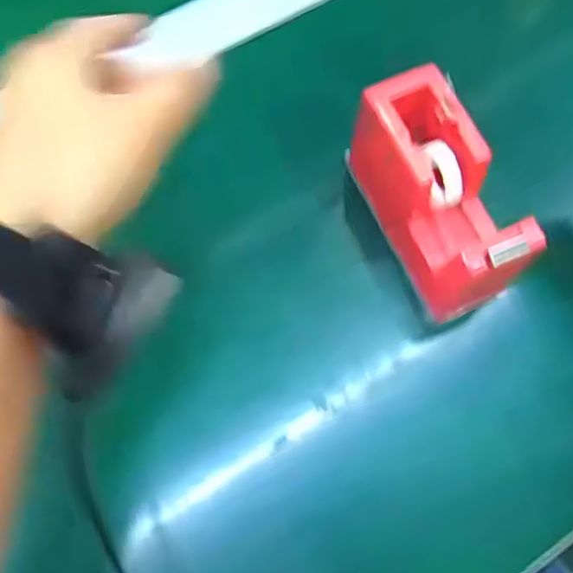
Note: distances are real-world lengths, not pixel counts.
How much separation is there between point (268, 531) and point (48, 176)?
43.1 cm

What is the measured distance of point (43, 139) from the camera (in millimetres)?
207

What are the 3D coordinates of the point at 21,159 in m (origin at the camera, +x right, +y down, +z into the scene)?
(-0.093, -0.044, 0.205)

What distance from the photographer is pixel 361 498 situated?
1.719ft

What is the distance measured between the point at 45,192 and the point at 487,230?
24.5 cm

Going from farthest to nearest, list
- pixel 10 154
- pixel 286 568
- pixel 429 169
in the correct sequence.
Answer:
pixel 286 568, pixel 429 169, pixel 10 154

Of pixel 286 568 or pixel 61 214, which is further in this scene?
pixel 286 568

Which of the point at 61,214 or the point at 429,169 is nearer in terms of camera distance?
the point at 61,214

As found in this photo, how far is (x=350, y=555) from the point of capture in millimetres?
514

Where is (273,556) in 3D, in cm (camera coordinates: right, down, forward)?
(-1.2, 25.1, 52.9)

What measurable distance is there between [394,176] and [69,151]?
191mm

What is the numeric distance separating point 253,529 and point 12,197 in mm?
427

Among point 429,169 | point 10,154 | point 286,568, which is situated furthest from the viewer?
point 286,568

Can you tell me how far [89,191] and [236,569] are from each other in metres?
0.433

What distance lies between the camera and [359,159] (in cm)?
37.5

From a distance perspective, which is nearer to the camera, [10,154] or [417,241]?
[10,154]

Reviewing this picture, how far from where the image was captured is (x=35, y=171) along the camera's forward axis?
20.5 cm

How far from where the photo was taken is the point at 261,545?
1.744 feet

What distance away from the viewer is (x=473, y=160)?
328mm

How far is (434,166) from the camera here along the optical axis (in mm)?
323

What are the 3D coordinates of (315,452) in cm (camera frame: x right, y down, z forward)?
(2.8, 15.9, 54.7)

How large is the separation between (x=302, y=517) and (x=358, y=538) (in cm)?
5.6

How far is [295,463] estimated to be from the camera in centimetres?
55.0
